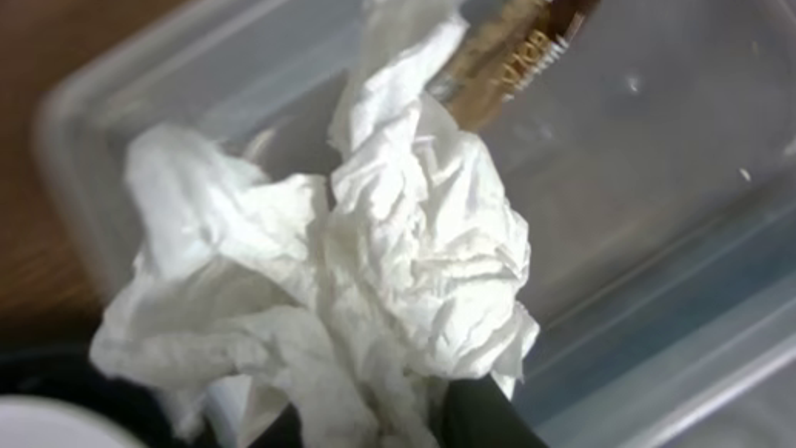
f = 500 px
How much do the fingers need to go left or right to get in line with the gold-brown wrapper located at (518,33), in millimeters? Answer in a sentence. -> The lateral shift required before the jaws line up with the gold-brown wrapper located at (518,33) is 58 mm to the right.
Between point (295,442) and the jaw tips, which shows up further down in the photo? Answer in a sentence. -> In the photo, point (295,442) appears further down.
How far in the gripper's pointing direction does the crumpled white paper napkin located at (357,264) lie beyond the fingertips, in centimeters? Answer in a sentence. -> The remaining forward travel before the fingers are even with the crumpled white paper napkin located at (357,264) is 0.6 cm.
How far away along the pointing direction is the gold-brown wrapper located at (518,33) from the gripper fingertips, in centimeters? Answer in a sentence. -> To be level with the gold-brown wrapper located at (518,33), the gripper must still advance 18.2 cm.
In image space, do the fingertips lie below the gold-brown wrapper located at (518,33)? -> Yes.
